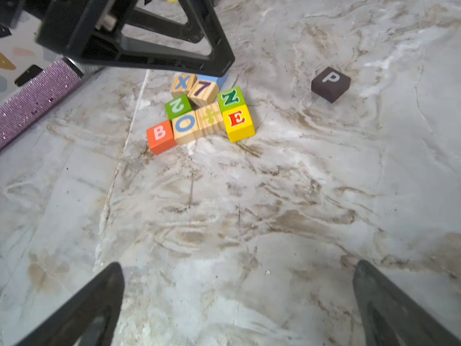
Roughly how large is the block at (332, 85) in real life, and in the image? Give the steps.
Actual span ≈ 3.3 cm
Edges: (317, 76), (344, 92)
Span in pixels = √((344 - 317)² + (92 - 76)²) = 31 px
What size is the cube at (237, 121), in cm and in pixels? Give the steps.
Actual span ≈ 3.3 cm
Edges: (232, 108), (244, 138)
Span in pixels = √((244 - 232)² + (138 - 108)²) = 32 px
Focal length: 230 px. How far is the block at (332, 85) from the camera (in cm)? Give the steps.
Depth = focal length · actual span / span in pixels = 230 · 3.3 / 31 = 24.5 cm
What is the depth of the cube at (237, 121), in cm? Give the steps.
Depth = focal length · actual span / span in pixels = 230 · 3.3 / 32 = 23.7 cm
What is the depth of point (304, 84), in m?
0.280
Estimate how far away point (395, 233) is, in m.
0.179
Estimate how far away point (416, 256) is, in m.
0.169
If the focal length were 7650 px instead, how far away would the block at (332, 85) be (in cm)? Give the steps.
Depth = focal length · actual span / span in pixels = 7650 · 3.3 / 31 = 814.4 cm
